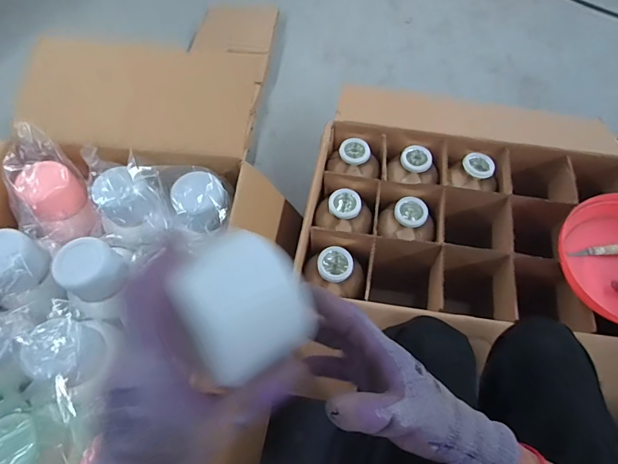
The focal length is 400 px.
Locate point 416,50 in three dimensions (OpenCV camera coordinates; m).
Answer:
(0.344, -0.578, 1.264)

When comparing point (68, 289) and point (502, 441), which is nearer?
point (502, 441)

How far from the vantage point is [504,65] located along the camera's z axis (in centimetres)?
126.3

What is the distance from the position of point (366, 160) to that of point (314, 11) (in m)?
0.834

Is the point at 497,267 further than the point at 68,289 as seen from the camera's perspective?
Yes

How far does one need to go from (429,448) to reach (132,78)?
69.1cm

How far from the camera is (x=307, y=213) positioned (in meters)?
0.699

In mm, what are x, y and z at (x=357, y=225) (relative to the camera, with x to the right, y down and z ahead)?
(90, -11, 739)

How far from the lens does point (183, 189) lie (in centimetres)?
64.7

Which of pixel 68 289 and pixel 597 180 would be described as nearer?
pixel 68 289

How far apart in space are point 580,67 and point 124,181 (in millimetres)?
1370

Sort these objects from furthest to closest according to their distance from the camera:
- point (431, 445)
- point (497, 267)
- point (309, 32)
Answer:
point (309, 32) > point (497, 267) > point (431, 445)

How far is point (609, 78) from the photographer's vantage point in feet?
3.969

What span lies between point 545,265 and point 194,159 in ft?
2.017

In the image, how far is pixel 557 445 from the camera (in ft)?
1.358

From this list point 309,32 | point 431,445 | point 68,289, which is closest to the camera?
point 431,445

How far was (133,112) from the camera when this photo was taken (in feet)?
2.302

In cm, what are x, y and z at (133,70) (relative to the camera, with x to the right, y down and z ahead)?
(-29.0, -26.9, 68.9)

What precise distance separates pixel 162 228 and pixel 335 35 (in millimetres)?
946

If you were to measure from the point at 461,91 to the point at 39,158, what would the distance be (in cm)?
111.8

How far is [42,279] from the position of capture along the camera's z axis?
24.81 inches

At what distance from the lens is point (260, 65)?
117.0 cm

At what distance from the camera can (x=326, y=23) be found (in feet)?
4.317
